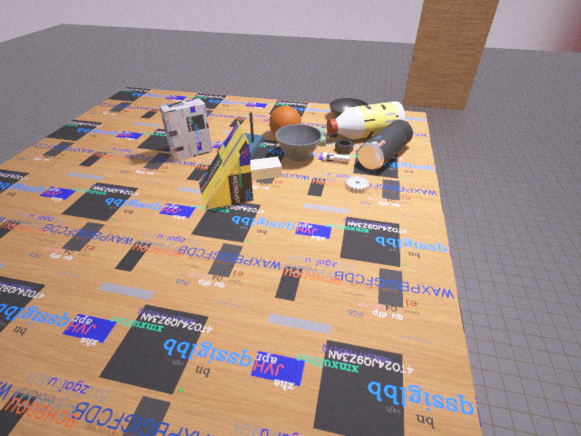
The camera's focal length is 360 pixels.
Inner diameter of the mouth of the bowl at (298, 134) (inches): 3.3
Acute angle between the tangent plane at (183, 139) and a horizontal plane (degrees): 90
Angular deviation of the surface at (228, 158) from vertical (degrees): 37
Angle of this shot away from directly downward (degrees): 50
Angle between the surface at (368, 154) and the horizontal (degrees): 90
